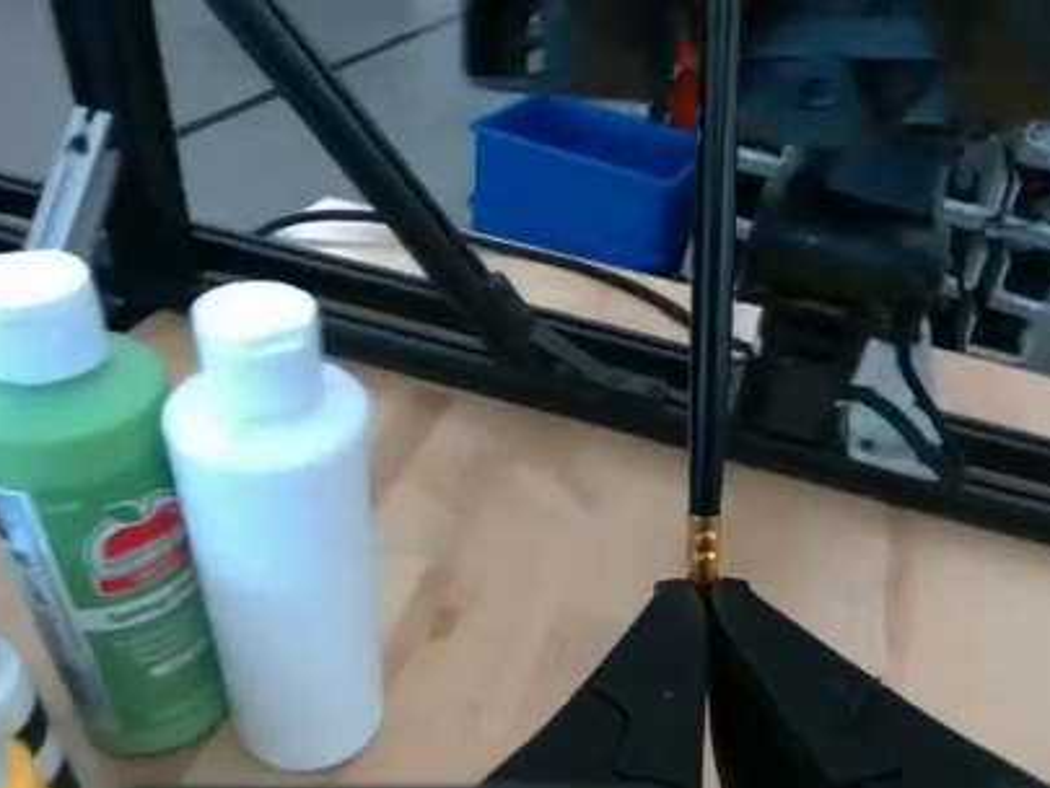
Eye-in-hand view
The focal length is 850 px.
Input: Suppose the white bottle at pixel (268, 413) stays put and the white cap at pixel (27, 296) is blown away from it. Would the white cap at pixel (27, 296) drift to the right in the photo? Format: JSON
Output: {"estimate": "no"}
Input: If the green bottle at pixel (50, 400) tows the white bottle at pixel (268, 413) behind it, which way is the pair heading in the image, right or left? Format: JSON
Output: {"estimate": "left"}
